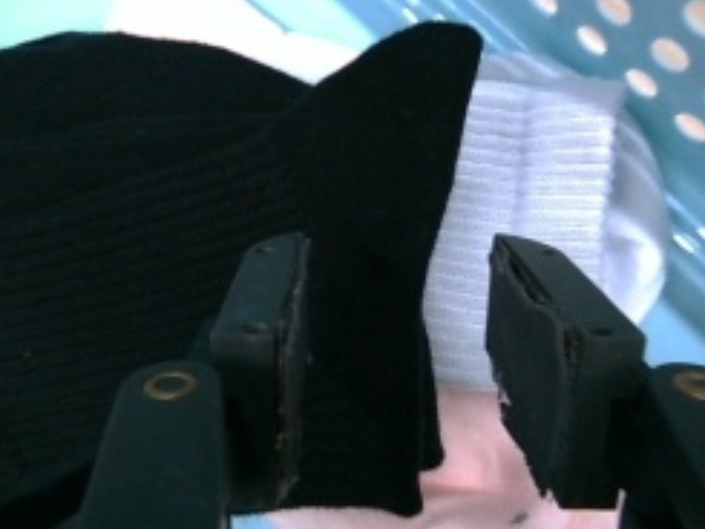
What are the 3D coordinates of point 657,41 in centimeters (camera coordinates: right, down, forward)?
(6.3, -4.6, 12.7)

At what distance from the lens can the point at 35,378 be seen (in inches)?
4.88

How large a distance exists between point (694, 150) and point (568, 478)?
103 millimetres

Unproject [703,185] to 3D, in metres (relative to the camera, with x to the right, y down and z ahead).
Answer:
(0.086, -0.020, 0.153)

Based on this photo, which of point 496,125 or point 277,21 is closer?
point 496,125

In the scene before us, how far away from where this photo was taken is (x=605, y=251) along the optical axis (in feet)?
0.482

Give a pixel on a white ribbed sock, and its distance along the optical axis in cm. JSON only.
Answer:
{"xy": [533, 173], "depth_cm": 13.8}

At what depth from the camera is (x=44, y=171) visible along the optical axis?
0.138 meters

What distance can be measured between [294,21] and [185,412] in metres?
0.137

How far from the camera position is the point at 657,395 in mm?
67

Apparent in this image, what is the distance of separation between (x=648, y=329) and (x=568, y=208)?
0.154 ft

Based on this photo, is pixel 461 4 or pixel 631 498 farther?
pixel 461 4

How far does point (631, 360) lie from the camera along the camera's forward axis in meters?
0.072

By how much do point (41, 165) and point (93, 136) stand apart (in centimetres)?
1.3

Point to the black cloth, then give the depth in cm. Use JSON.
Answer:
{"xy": [64, 228], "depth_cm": 13.5}

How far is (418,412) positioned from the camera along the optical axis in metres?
0.119

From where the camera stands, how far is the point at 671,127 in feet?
0.476

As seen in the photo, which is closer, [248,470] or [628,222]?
[248,470]

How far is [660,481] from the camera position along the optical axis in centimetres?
6.4
